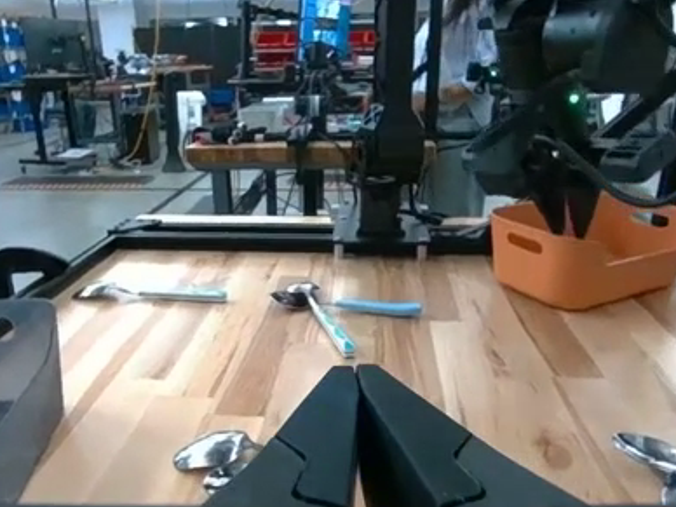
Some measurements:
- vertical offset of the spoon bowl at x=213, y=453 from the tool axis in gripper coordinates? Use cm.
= 16.5 down
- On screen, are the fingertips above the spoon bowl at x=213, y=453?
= Yes
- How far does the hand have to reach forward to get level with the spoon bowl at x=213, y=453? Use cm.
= 21.0
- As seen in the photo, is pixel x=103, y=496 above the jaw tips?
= No
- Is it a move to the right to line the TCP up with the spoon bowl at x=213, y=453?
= No
